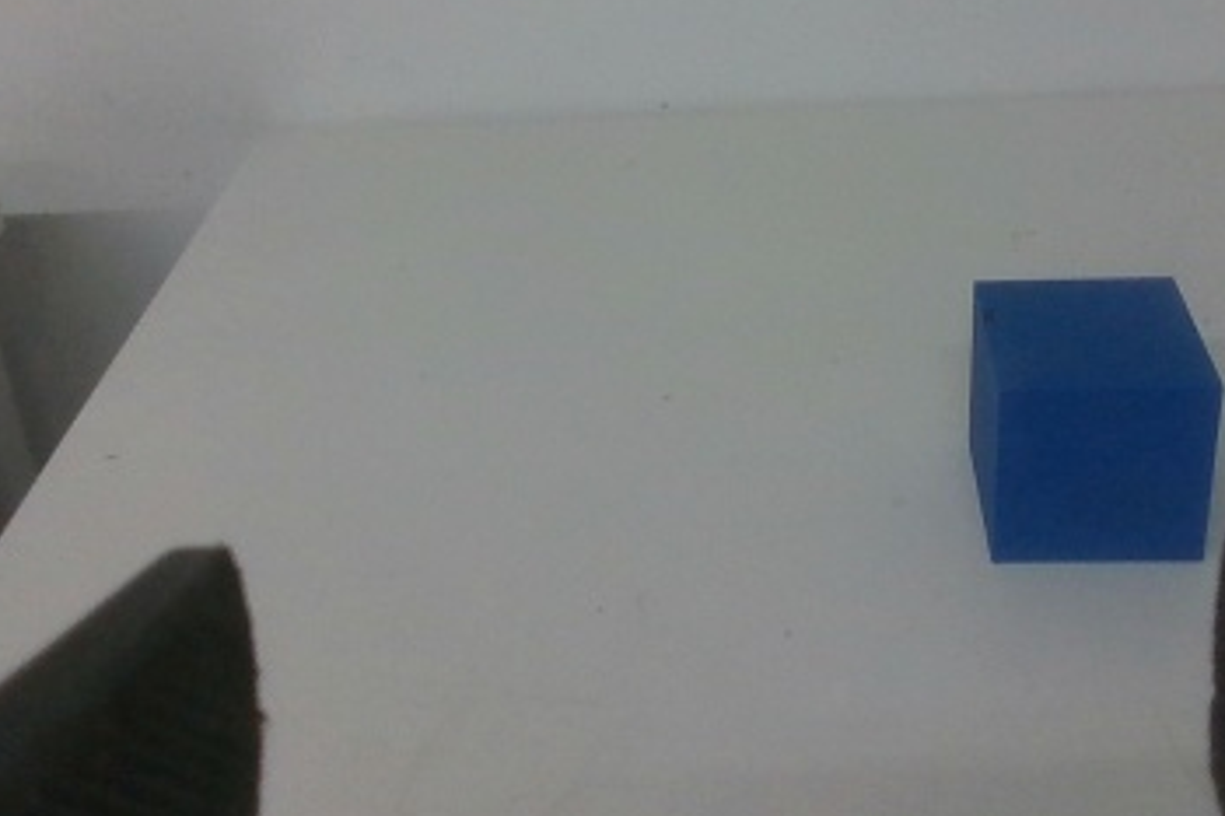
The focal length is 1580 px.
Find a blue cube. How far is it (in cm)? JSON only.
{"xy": [1097, 393], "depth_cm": 36.3}
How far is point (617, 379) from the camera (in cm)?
47.5
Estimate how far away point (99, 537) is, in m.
0.423
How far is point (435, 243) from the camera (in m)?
0.566
